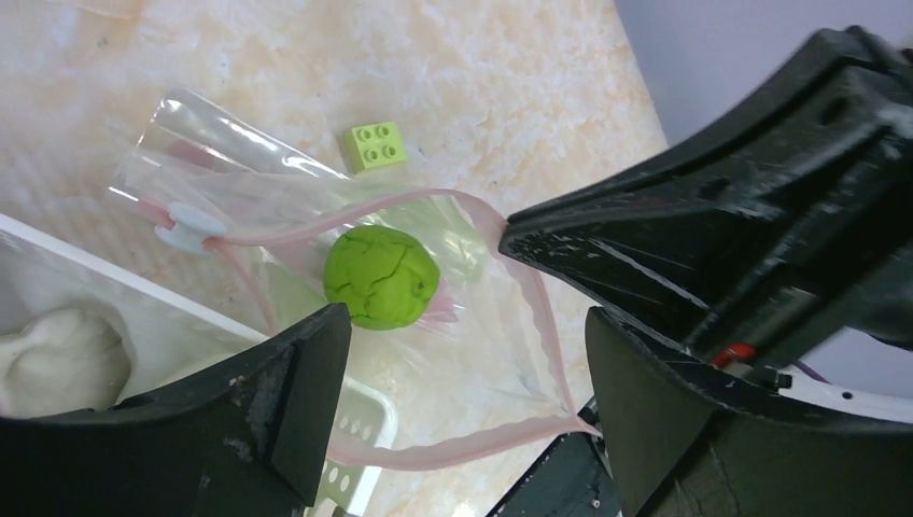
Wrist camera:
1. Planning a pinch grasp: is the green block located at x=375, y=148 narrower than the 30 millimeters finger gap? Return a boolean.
false
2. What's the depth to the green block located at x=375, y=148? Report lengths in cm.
It's about 35.7 centimeters away.
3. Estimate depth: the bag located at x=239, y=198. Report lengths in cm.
Approximately 31.3 centimeters.
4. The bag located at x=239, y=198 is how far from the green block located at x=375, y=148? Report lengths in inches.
It's about 4.1 inches.
